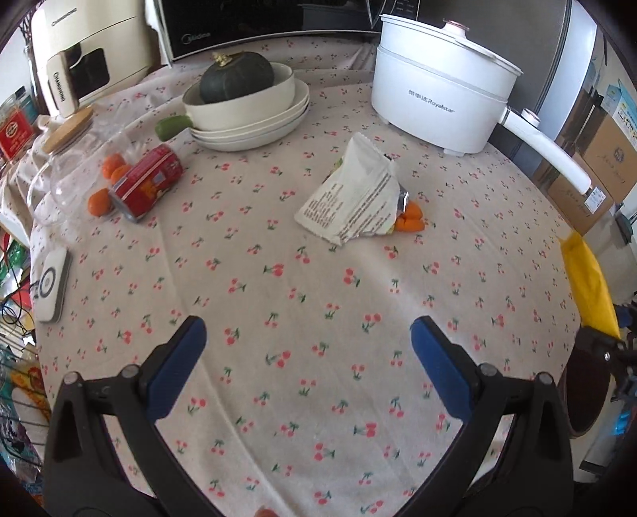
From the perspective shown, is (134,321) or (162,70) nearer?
(134,321)

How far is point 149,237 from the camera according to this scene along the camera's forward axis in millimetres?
219

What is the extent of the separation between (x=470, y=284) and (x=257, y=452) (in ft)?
0.746

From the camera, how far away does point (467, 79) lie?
7.70 inches

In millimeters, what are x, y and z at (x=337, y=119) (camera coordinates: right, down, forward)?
(45, -199, 331)

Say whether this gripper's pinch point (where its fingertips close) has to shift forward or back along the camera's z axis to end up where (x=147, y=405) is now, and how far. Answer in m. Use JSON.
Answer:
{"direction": "back", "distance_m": 0.077}

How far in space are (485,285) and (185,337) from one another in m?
0.244

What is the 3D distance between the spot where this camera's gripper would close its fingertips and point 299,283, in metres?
0.071

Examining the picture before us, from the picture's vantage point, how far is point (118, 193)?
0.626 ft

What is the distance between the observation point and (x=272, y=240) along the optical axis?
0.221 metres

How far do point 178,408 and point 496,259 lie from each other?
330 mm

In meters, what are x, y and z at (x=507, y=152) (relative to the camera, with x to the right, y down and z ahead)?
(0.474, -0.232, 0.402)

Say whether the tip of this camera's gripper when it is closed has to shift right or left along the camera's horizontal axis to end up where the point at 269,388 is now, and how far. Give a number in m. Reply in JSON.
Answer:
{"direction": "left", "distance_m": 0.028}

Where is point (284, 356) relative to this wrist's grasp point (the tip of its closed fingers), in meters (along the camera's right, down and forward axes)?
(-0.018, 0.044, 0.039)

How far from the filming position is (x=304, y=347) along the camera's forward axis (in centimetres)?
17.4

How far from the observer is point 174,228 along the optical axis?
0.740 ft

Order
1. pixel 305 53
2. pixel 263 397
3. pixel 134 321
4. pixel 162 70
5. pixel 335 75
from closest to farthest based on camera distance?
pixel 263 397 < pixel 134 321 < pixel 162 70 < pixel 305 53 < pixel 335 75

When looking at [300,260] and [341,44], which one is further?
[341,44]

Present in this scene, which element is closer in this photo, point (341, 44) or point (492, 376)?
point (492, 376)

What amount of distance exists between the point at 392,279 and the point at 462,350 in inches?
4.91

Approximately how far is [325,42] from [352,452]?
22.16 inches

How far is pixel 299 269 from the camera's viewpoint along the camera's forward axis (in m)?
0.207

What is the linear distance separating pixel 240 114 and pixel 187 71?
0.561ft

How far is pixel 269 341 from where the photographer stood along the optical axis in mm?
175

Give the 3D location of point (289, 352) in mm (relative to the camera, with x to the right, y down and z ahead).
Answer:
(-14, 76, 171)

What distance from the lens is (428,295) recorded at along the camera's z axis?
0.611 ft

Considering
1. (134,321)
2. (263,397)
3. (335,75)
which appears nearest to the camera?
(263,397)
